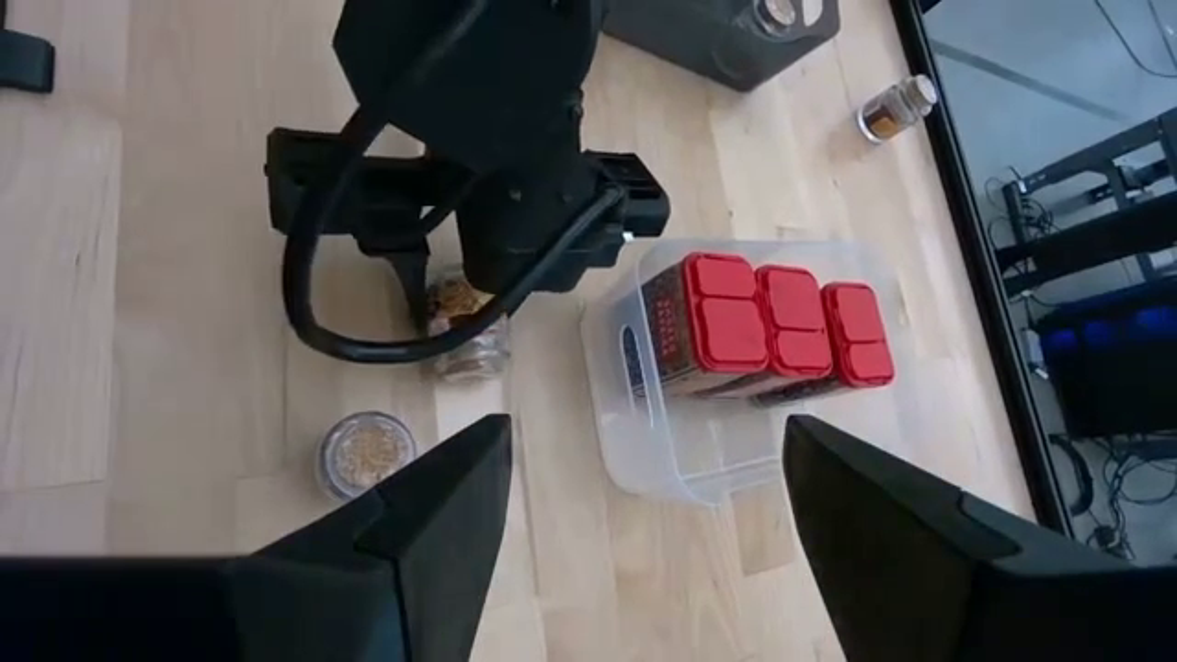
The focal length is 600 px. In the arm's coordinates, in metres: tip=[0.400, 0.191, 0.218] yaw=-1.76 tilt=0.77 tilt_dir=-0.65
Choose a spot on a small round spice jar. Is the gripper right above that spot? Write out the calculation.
Small round spice jar: at (365, 447)
Where the gripper would land: (435, 491)
Offset right in the picture: about -0.039 m
Offset up in the picture: about 0.014 m
Picture right, in the arm's axes = (cos(yaw), sin(yaw)) = (cos(-1.76), sin(-1.76)) = (-0.188, -0.982)
Picture up, in the arm's axes = (-sin(yaw), cos(yaw)) = (0.982, -0.188)
Move = offset right * picture right + offset up * picture up = -0.039 * (-0.188, -0.982) + 0.014 * (0.982, -0.188) = (0.021, 0.036) m
Target = tip + move = (0.400, 0.191) + (0.021, 0.036) = (0.421, 0.227) m
Distance to move = sqrt(0.021^2 + 0.036^2) = 0.042 m
Lined up (within 0.02 m)? 0.042 >= 0.02, so no
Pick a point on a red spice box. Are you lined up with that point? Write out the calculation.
Red spice box: at (705, 320)
Where the gripper would land: (435, 491)
Offset right in the picture: about 0.119 m
Offset up in the picture: about 0.086 m
Picture right, in the arm's axes = (cos(yaw), sin(yaw)) = (cos(-1.76), sin(-1.76)) = (-0.188, -0.982)
Picture up, in the arm's axes = (-sin(yaw), cos(yaw)) = (0.982, -0.188)
Move = offset right * picture right + offset up * picture up = 0.119 * (-0.188, -0.982) + 0.086 * (0.982, -0.188) = (0.062, -0.133) m
Target = tip + move = (0.400, 0.191) + (0.062, -0.133) = (0.462, 0.058) m
Distance to move = sqrt(0.062^2 + (-0.133)^2) = 0.147 m
Lined up (within 0.02 m)? 0.147 >= 0.02, so no
